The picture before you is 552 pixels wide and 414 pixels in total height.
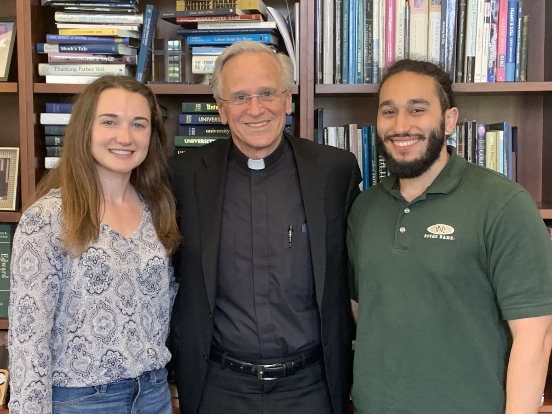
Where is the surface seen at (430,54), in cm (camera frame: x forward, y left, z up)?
(200, -58, 58)

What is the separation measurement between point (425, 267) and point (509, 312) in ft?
0.78

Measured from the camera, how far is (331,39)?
2020 mm

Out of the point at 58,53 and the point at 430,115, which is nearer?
the point at 430,115

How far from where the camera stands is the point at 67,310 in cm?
141

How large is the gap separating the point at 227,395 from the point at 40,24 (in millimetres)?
1578

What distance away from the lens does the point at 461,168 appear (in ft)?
4.98

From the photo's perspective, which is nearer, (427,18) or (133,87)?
(133,87)

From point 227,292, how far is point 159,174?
456 millimetres

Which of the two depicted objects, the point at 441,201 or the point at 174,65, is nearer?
the point at 441,201

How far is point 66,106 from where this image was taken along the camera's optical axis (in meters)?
2.06

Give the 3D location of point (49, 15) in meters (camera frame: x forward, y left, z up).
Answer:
(2.17, 0.93, 0.78)

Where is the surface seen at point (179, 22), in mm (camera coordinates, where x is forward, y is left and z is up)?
(2047, 374, 714)

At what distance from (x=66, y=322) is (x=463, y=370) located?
107 cm

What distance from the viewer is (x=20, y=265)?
1.34 metres

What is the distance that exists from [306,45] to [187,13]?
47 cm

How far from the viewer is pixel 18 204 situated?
2.08 m

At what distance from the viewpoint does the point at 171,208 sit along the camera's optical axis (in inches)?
68.4

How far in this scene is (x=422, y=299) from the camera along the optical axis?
4.78ft

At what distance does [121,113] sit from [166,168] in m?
0.34

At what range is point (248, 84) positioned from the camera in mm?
1801
